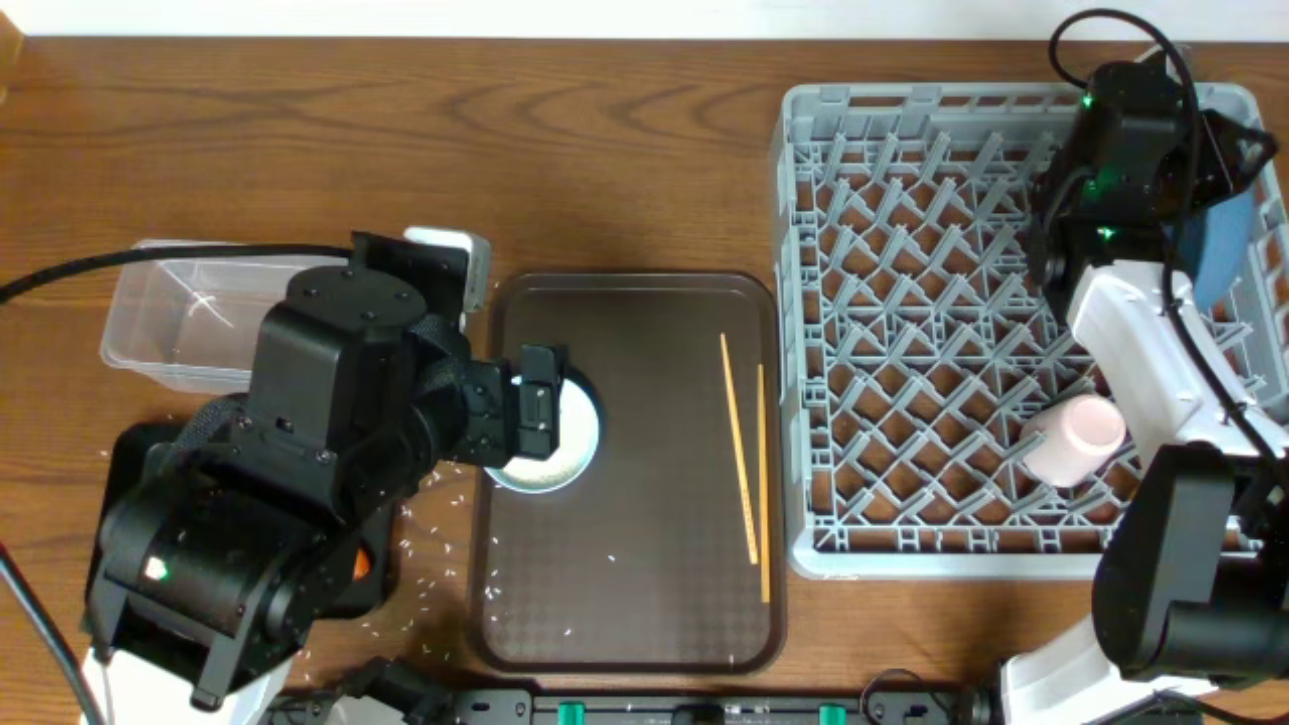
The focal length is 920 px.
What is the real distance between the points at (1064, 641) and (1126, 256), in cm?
25.5
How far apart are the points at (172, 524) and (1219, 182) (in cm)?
70.4
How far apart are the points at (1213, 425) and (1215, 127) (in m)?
0.30
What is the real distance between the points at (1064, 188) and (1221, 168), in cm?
11.5
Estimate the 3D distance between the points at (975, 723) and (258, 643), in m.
0.55
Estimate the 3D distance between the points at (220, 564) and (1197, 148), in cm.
69.7
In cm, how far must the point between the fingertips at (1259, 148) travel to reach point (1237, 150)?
1.5
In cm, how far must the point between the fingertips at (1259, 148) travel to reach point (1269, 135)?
1.8
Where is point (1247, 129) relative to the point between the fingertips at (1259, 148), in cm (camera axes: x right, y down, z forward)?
-2.7, -0.8, -2.7
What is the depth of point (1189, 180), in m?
0.68
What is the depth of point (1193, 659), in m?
0.46
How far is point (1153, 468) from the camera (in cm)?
46.2
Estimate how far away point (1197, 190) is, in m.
0.69
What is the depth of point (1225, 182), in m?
0.66
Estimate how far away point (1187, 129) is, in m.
0.68
